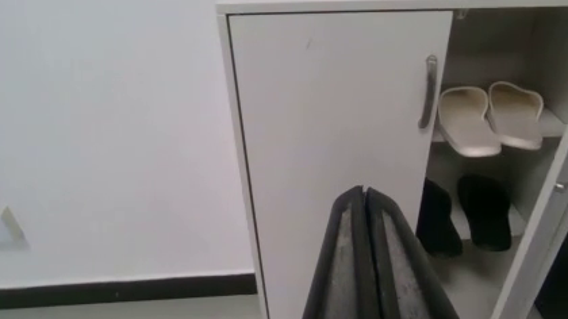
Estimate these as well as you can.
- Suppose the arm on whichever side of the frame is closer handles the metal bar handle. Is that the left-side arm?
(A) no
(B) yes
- (A) no
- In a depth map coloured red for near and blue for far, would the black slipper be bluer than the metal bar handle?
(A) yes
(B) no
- (A) yes
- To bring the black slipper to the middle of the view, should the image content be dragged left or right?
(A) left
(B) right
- (A) left
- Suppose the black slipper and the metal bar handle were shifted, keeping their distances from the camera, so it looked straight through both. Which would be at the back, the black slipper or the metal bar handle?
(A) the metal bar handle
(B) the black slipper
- (B) the black slipper
